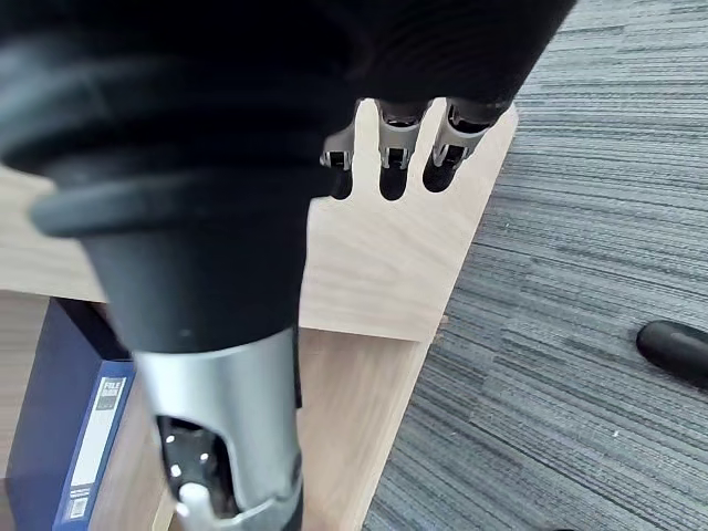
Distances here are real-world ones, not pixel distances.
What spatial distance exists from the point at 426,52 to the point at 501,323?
2.011 ft

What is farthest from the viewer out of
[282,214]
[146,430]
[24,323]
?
[24,323]

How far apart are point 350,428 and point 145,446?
0.390 meters

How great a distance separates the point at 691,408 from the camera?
1.416 feet

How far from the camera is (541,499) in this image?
51.1cm

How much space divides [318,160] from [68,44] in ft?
0.124

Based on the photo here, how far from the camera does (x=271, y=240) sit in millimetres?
63

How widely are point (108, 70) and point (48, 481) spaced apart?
0.534m

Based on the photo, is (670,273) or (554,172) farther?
(554,172)

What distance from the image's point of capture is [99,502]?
0.399m

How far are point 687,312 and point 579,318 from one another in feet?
0.426

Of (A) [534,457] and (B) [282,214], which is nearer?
(B) [282,214]

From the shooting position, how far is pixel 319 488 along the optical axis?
2.207ft

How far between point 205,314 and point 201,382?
0.040 feet

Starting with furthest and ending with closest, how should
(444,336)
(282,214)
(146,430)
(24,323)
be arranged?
(444,336) → (24,323) → (146,430) → (282,214)

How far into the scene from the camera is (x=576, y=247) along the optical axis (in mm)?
552

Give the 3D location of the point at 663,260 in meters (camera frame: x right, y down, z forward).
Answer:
(0.469, -0.026, 0.481)

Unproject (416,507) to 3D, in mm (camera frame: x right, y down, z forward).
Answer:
(135, 428, 619)

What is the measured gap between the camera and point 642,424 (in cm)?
46.0

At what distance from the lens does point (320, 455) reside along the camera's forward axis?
2.263 ft

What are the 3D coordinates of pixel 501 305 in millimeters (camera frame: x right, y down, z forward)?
(286, 50, 605)

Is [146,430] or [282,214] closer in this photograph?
[282,214]

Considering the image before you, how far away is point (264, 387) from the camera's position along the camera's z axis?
6.5 centimetres
